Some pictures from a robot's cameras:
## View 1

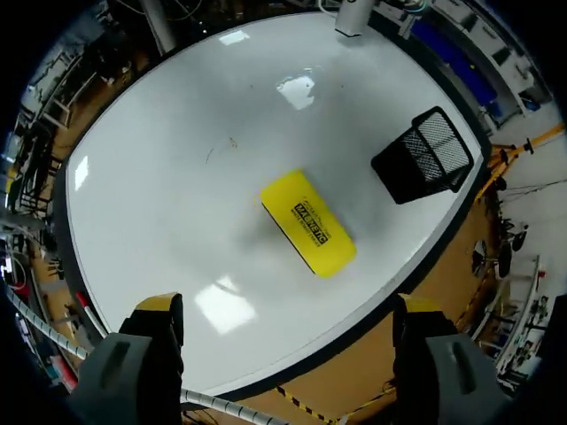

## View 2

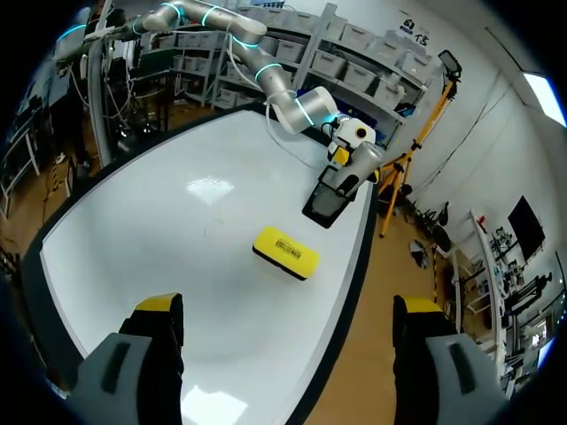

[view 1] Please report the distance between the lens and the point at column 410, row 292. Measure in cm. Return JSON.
{"answer_cm": 20.6}
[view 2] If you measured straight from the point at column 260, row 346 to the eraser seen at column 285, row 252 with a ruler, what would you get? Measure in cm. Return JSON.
{"answer_cm": 15.6}
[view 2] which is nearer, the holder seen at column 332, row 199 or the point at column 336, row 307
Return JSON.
{"answer": "point at column 336, row 307"}
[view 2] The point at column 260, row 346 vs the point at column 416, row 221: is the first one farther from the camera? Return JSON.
{"answer": false}
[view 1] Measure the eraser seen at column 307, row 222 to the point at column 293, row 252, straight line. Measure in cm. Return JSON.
{"answer_cm": 4.3}
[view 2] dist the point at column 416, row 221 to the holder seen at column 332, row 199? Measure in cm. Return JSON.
{"answer_cm": 242.9}
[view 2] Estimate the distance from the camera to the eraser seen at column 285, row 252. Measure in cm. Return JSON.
{"answer_cm": 30.2}
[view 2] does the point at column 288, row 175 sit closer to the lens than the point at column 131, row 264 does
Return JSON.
{"answer": false}
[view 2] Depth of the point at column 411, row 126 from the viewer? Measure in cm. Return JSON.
{"answer_cm": 162.8}
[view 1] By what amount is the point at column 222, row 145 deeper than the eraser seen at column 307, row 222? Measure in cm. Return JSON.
{"answer_cm": 3.2}
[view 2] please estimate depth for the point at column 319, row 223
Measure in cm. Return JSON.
{"answer_cm": 40.2}
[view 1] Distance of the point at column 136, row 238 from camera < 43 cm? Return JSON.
{"answer": true}
